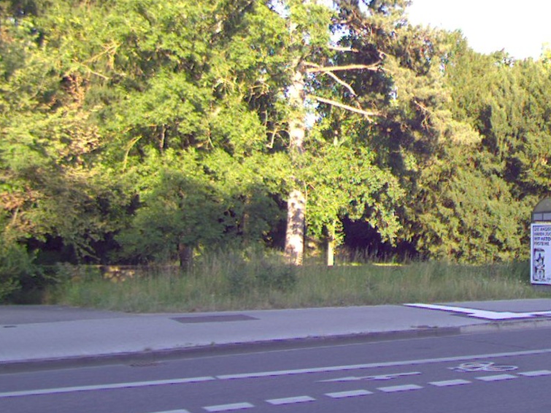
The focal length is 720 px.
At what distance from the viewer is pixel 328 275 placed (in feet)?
63.9

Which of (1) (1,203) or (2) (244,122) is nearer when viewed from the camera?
(1) (1,203)

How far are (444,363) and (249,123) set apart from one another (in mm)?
17899

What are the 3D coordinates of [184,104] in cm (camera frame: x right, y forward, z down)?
(-301, 2495, -329)

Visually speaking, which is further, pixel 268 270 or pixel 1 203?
pixel 1 203

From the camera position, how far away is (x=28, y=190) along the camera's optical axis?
68.7 ft

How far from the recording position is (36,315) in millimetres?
14209

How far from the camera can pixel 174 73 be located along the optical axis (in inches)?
985

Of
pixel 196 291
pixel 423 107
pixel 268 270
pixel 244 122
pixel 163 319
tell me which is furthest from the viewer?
pixel 423 107

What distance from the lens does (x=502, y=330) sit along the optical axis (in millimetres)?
12388

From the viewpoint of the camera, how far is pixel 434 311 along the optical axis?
14.4 m

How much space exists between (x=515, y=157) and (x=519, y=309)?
41.0 meters

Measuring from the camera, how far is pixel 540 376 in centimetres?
791

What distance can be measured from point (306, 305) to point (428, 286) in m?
4.72

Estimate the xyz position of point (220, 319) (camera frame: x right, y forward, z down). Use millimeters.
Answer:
(-1000, 13465, 2036)

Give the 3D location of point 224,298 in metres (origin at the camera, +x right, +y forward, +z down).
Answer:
(-1.15, 16.81, 2.07)

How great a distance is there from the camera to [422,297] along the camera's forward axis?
58.3ft

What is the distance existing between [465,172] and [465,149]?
2.12 metres

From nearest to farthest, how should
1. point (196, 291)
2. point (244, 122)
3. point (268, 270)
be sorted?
point (196, 291)
point (268, 270)
point (244, 122)

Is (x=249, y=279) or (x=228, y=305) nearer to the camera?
(x=228, y=305)

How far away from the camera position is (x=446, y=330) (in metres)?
12.8

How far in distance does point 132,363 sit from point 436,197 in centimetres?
4912

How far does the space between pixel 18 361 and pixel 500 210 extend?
45.7 meters
